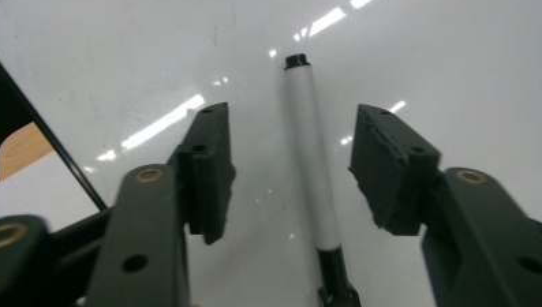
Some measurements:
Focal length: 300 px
(1) Looking at this photo, what's the depth of the spot at (32, 66)? In inches, please. Number only.
Solution: 4.1
(2) is the spot at (197, 262) more distant from the lens than the spot at (64, 205)
Answer yes or no.
Solution: no
(3) Is the marker near (313, 176) less than 2.6 in away from where the picture was taken? Answer yes or no.
Solution: no
(4) What distance separates the spot at (336, 300) from the camera? In inches, please. Number only.
Solution: 4.8
(5) What depth does the camera see the spot at (361, 17) at? In inches, please. Number only.
Solution: 4.7
(6) Please tell me the depth of the spot at (351, 216) as seen from the camera. In inches, please. Number only.
Solution: 5.0
